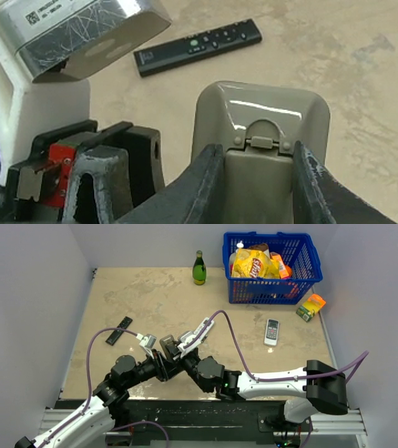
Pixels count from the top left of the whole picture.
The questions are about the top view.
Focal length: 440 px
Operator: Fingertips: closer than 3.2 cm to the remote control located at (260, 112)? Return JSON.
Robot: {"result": true}
